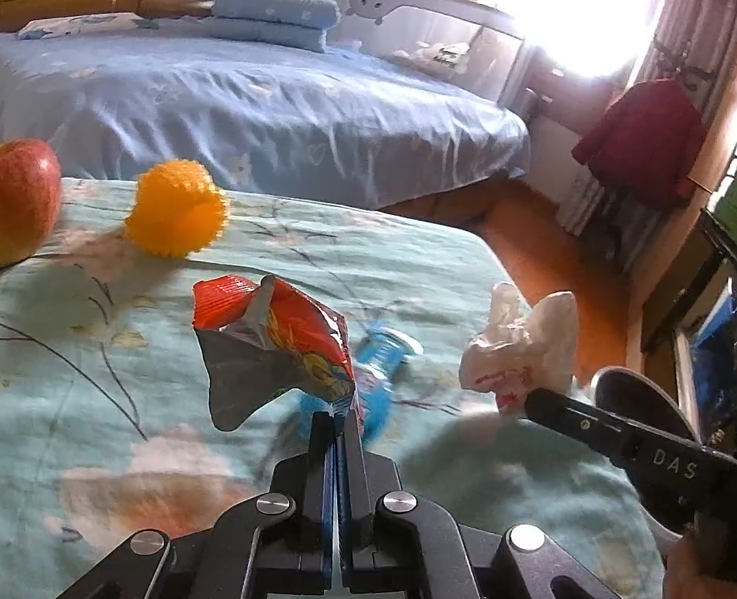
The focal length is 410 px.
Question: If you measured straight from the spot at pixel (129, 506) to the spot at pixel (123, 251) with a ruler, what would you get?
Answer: 6.8 in

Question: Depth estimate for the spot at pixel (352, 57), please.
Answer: 62.1 in

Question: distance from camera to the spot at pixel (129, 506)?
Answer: 4.9 in

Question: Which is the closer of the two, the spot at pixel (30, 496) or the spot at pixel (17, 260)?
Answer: The spot at pixel (30, 496)

